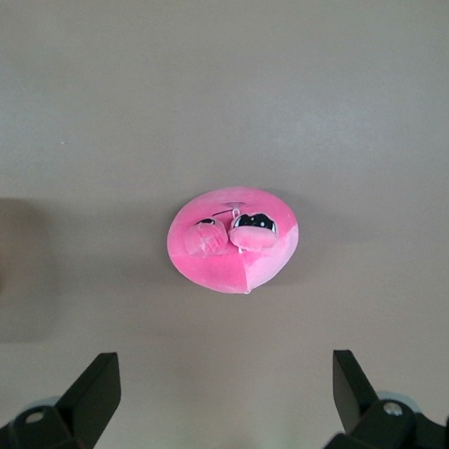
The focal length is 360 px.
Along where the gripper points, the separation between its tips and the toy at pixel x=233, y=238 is 10 inches.
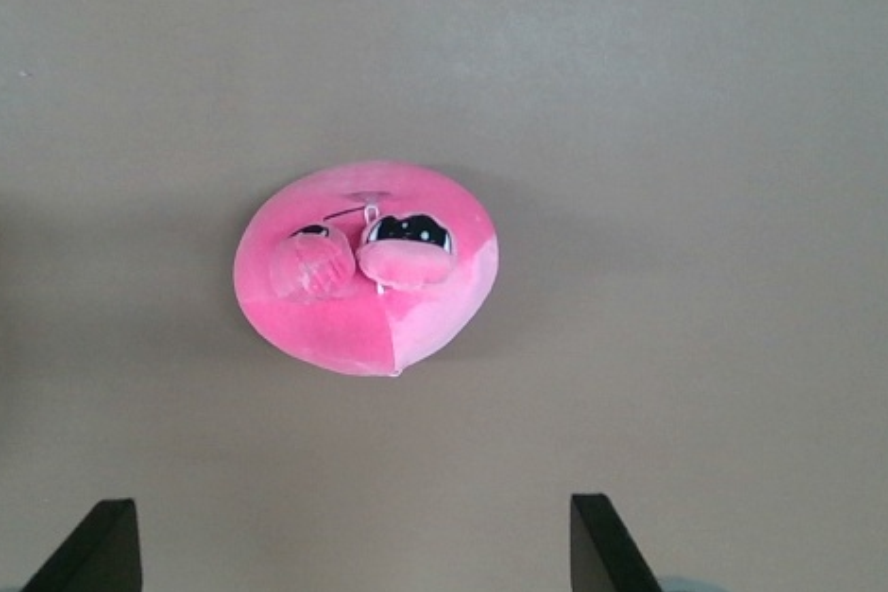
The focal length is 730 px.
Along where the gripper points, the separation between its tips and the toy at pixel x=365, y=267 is 10 inches.
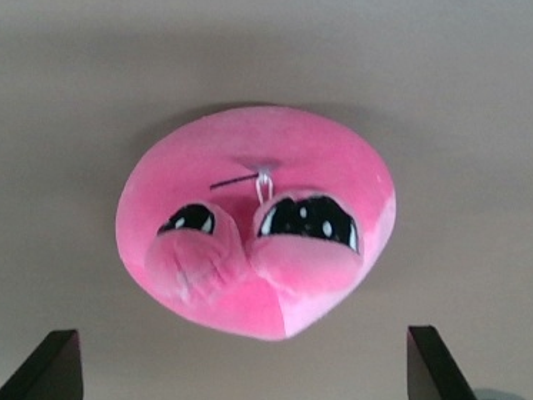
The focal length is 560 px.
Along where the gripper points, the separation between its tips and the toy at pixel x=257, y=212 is 5 inches.
